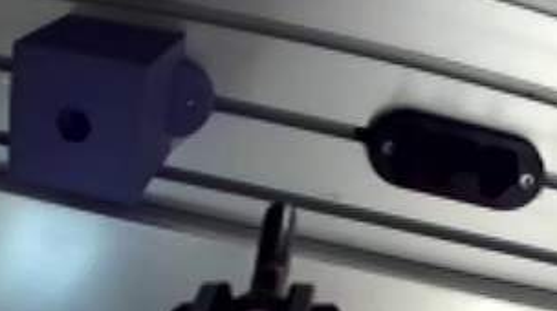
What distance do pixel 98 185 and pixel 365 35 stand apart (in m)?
0.162

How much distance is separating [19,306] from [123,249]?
0.330ft

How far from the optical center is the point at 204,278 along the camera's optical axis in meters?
0.436

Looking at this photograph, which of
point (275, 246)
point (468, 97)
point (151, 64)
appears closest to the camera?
point (275, 246)

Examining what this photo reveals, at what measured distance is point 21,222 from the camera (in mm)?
438

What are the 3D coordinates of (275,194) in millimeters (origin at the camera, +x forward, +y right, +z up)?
(426, -1, -24)

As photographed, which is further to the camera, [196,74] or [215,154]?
[215,154]

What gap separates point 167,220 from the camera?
0.430 m

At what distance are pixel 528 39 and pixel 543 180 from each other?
8.1 centimetres

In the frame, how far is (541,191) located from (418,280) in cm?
9.3

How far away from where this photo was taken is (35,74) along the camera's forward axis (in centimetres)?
33.6

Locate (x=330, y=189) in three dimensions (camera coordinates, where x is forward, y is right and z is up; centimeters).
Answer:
(41.6, 3.1, -2.0)

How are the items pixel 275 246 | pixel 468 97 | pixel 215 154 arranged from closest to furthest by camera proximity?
pixel 275 246 < pixel 468 97 < pixel 215 154

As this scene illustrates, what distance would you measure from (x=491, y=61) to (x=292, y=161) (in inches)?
5.05

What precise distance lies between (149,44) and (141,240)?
0.439 feet

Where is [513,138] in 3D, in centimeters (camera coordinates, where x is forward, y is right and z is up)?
(38.0, 13.1, 1.1)

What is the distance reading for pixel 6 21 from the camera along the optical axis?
1.317 ft

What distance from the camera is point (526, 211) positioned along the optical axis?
1.324ft

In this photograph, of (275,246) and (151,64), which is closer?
(275,246)

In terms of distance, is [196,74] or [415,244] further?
[415,244]

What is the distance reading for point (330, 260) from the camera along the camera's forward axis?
42.1 cm

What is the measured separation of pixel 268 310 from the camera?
0.169 m

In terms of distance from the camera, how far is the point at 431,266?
427mm
